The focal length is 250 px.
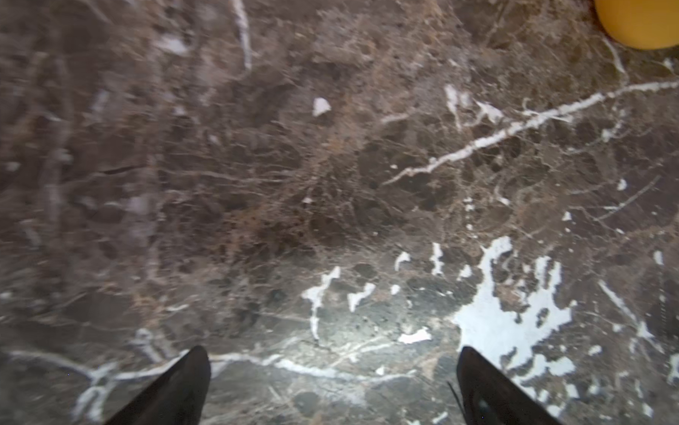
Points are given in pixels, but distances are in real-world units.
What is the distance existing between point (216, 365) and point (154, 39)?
6.66 inches

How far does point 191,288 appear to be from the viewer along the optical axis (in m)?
0.141

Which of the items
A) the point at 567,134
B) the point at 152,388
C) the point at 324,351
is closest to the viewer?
the point at 152,388

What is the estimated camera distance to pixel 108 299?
0.436 ft

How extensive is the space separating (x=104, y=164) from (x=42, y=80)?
0.148 ft

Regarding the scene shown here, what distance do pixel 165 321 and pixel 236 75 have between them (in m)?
0.133

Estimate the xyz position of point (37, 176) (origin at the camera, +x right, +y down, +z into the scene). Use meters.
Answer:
(-0.151, -0.017, 0.123)

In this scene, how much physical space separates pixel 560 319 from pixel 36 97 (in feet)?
1.134

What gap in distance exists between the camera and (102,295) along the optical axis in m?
0.132

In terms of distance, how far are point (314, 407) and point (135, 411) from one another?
12.2 cm

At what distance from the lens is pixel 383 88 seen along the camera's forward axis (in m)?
0.155

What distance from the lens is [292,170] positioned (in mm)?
148

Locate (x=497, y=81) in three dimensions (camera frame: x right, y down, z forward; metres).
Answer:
(0.103, -0.080, 0.170)

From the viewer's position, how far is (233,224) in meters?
0.143

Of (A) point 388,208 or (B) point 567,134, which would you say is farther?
(B) point 567,134

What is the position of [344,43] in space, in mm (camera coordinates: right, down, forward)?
(3, -92, 149)

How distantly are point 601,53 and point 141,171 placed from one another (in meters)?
0.304

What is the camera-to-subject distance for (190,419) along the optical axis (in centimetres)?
8.2

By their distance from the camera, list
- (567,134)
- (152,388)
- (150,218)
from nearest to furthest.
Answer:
(152,388) → (150,218) → (567,134)

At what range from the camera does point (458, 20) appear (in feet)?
0.530

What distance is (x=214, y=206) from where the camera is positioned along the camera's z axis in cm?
14.1
